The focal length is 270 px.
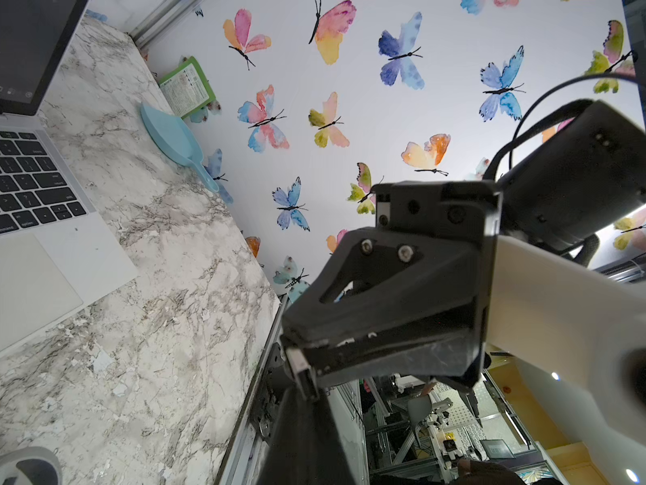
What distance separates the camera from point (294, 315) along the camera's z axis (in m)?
0.09

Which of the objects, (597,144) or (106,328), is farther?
(106,328)

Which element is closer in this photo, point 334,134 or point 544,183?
point 544,183

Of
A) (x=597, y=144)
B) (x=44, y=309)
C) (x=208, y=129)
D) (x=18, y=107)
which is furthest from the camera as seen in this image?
(x=208, y=129)

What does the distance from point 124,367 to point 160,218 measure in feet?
0.80

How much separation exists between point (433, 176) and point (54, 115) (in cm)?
74.7

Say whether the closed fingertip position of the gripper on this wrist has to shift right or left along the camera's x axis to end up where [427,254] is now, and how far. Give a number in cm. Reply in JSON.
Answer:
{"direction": "right", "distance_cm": 4.7}

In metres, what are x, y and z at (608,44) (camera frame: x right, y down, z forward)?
(0.591, -0.387, 0.621)

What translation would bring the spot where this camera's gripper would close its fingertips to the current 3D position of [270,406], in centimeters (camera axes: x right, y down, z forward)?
(-9.5, 24.4, 41.8)

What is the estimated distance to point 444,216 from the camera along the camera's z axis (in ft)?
0.39

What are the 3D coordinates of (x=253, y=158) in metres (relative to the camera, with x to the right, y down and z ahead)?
(-0.192, -0.215, 0.735)

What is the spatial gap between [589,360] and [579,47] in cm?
81.6

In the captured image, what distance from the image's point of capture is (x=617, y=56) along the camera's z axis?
0.63m

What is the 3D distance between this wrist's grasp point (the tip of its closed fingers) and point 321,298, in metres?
0.03

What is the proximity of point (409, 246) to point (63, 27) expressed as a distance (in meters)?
0.40

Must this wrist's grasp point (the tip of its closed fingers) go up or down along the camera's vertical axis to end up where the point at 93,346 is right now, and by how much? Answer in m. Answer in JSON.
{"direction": "down", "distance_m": 0.054}

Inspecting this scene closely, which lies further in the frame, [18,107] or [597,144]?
[18,107]

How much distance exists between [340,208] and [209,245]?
36.4cm

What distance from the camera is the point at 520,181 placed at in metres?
0.16

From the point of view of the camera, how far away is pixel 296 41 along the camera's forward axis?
65.1 centimetres

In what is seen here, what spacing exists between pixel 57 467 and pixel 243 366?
333 millimetres

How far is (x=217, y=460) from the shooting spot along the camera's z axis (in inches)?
14.54

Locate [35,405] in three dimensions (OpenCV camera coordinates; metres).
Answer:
(-0.252, 0.133, 0.215)

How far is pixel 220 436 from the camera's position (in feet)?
1.29

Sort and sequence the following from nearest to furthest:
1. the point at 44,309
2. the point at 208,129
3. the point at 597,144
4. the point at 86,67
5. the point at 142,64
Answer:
the point at 597,144, the point at 44,309, the point at 86,67, the point at 142,64, the point at 208,129

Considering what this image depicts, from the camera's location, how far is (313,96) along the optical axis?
2.243ft

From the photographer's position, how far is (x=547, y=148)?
0.521ft
